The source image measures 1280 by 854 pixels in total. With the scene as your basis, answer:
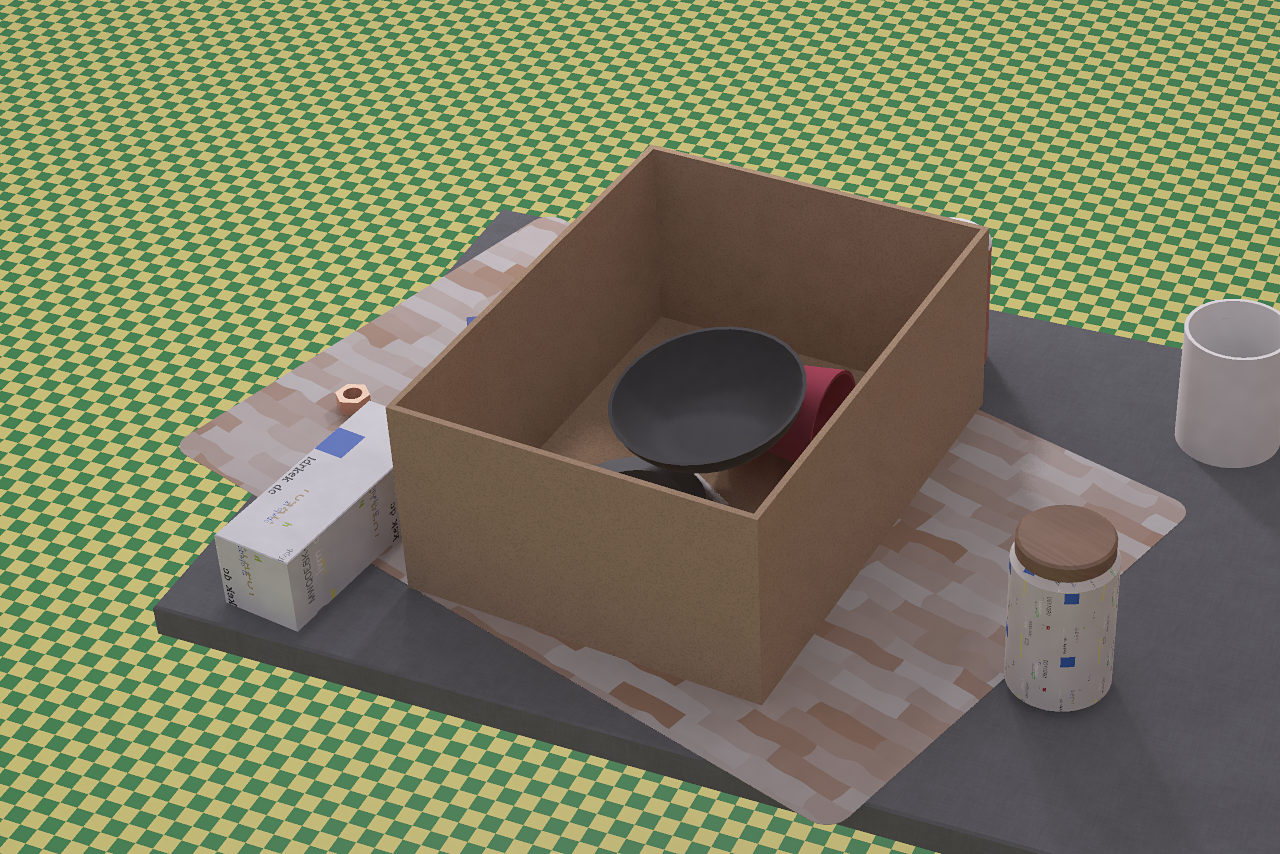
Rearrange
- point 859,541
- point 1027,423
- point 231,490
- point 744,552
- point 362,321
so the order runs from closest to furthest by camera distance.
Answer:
point 744,552 < point 859,541 < point 1027,423 < point 231,490 < point 362,321

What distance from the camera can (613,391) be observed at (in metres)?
2.097

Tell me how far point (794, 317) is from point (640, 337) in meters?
0.137

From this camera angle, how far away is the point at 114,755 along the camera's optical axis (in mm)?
2891

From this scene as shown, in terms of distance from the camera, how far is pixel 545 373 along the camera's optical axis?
215.6 cm

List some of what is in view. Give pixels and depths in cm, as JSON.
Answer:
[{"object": "jar", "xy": [1062, 608], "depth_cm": 184.9}, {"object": "box", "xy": [314, 525], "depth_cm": 201.5}]

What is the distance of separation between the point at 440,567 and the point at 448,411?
0.383ft

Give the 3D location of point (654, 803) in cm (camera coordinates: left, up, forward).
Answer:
(-1.5, -38.8, 279.7)

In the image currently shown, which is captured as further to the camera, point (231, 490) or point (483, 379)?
point (231, 490)

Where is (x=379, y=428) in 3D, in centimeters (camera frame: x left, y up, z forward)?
(20.2, -0.1, 210.7)

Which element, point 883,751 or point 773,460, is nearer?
point 883,751

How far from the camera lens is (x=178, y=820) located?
9.215 ft

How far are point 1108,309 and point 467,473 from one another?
1691 mm

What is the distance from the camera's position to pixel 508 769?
9.339 feet

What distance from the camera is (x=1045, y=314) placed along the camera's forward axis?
346.5 centimetres

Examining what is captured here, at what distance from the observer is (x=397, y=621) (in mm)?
2026

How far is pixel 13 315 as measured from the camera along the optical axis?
11.718 ft

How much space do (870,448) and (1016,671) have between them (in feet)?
0.666
